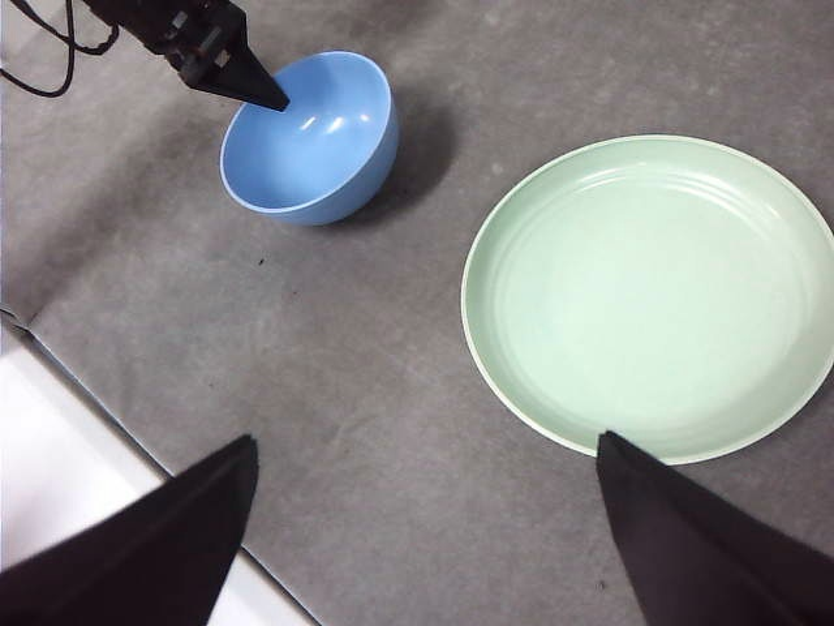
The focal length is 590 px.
Q: closer to the fingers: the green plate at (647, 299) or the blue bowl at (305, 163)
A: green plate
